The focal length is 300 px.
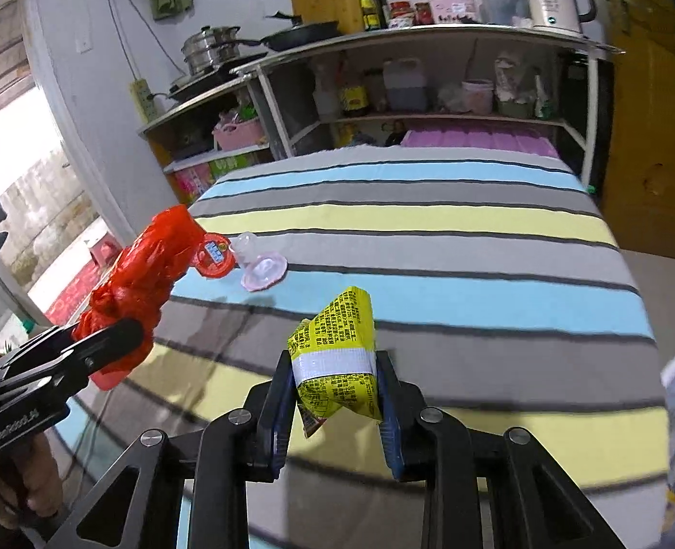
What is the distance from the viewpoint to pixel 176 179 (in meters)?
1.30

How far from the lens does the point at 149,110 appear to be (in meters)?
1.02

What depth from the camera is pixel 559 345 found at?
5.84 inches

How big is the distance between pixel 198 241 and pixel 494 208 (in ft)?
0.86

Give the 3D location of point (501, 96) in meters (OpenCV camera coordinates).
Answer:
(0.583, -0.637, 0.794)

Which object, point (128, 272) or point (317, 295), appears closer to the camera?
point (128, 272)

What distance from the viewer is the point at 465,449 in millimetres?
59

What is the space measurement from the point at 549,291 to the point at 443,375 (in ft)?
0.35

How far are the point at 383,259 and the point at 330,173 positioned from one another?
19.7 centimetres

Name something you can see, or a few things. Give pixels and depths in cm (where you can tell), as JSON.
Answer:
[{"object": "red lid", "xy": [212, 255], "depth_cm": 27.5}, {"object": "window", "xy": [20, 194]}, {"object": "yellow wrapper", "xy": [338, 353], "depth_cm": 9.6}, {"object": "striped table", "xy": [455, 261], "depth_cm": 22.5}]

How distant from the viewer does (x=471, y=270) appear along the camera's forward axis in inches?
8.42

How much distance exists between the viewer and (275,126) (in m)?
0.92

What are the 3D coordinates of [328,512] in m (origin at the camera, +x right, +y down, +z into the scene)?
(-0.004, 0.123, 0.117)

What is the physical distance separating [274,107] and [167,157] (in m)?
0.72

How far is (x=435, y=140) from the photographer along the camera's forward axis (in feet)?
2.93

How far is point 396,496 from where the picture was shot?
11.7cm

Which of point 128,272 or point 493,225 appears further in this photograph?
point 493,225

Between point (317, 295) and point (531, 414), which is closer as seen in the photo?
point (531, 414)
